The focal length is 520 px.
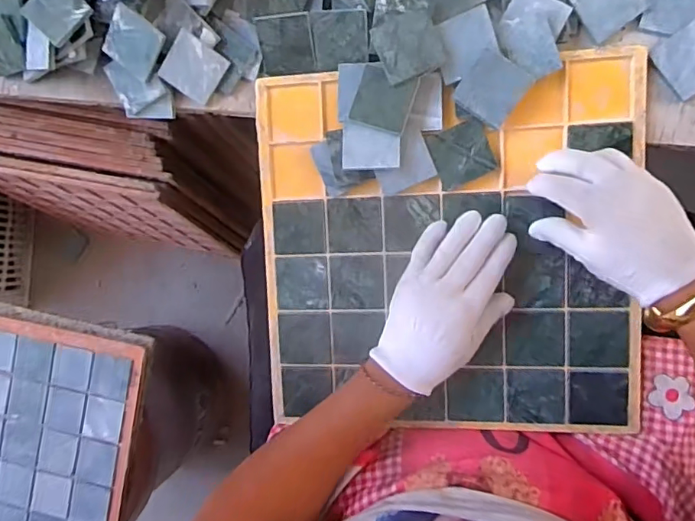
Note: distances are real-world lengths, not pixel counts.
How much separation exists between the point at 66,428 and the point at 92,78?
1.332ft

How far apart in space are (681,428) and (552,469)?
124mm

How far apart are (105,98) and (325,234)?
0.909 feet

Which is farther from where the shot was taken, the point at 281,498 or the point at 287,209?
the point at 287,209

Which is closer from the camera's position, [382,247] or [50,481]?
[382,247]

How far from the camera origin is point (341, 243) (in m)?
0.483

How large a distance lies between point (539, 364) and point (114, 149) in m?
0.574

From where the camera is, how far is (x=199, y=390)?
871mm

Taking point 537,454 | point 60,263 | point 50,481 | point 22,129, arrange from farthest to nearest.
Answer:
point 60,263
point 22,129
point 50,481
point 537,454

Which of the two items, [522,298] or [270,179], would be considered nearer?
[522,298]

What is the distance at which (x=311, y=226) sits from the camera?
487 millimetres

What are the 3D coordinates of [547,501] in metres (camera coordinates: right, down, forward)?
(0.156, 0.188, 0.401)

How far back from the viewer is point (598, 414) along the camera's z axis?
448 mm

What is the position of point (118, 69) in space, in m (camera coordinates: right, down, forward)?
(-0.219, -0.183, 0.500)

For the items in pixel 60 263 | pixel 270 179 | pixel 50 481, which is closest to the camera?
pixel 270 179

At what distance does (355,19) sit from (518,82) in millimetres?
150

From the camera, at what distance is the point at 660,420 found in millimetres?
445

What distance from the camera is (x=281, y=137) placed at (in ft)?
1.604

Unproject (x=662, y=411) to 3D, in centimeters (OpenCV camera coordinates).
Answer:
(27.4, 13.1, 44.6)

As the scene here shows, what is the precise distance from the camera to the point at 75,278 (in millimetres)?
1046

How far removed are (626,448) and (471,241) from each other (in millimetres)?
224

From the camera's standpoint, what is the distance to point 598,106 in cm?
42.6

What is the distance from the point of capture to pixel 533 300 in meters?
0.448
